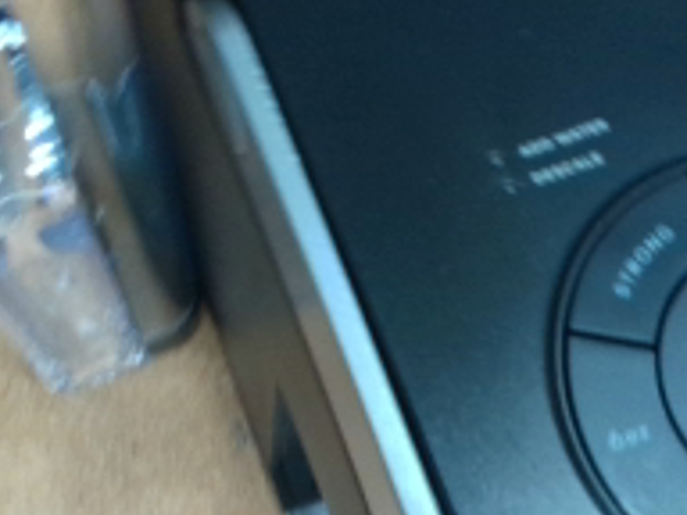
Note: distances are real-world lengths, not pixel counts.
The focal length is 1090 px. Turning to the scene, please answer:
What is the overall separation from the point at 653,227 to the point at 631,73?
2.6cm

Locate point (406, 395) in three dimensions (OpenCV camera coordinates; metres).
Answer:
(0.009, 0.019, 0.154)

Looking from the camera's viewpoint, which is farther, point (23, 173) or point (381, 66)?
point (23, 173)

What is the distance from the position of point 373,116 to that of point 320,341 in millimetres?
36

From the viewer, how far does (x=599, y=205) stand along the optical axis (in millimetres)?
165

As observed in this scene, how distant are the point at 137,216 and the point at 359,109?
0.607 ft

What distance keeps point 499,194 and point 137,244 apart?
0.217 metres

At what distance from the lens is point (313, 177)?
0.164 m

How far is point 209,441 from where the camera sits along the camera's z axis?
1.485 ft

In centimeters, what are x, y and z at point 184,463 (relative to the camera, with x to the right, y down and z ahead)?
(-6.5, 8.4, 44.9)

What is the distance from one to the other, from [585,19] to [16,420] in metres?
0.340

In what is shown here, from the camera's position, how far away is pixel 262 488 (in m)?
0.448

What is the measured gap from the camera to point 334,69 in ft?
0.556

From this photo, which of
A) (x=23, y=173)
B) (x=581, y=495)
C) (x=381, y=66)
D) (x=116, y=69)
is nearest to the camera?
(x=581, y=495)

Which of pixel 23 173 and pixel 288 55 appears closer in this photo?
pixel 288 55

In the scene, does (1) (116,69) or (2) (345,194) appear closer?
(2) (345,194)

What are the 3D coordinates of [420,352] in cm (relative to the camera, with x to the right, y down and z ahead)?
(1.1, 1.4, 15.6)

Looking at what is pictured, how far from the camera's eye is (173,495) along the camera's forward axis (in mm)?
445

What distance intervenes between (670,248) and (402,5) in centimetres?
5.6

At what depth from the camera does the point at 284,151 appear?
16.5cm

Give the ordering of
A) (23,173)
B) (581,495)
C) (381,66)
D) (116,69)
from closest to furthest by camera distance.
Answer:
1. (581,495)
2. (381,66)
3. (23,173)
4. (116,69)

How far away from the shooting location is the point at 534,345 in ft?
0.515

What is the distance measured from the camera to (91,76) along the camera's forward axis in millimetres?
242
